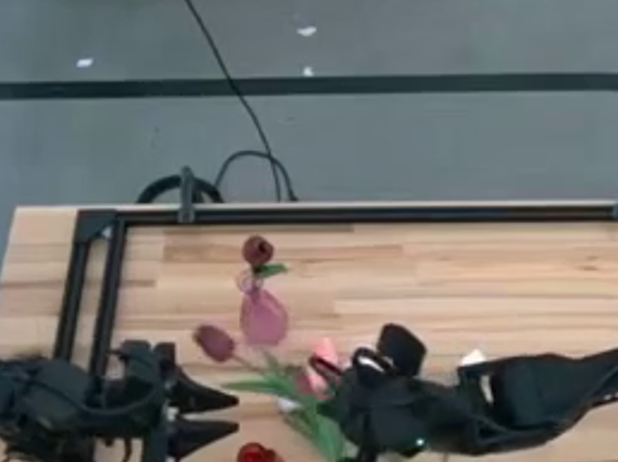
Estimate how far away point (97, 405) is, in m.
0.819
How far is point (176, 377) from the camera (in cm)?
88.6
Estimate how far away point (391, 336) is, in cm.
79.2
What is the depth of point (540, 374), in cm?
67.4
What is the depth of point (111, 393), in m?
0.832
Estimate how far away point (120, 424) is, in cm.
82.4
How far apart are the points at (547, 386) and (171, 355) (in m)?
0.451
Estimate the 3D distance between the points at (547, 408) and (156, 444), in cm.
40.1
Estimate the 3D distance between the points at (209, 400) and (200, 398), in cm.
1.1
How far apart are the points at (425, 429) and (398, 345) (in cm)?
16.7
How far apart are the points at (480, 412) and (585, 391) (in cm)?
9.3
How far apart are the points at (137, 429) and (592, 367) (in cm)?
48.6
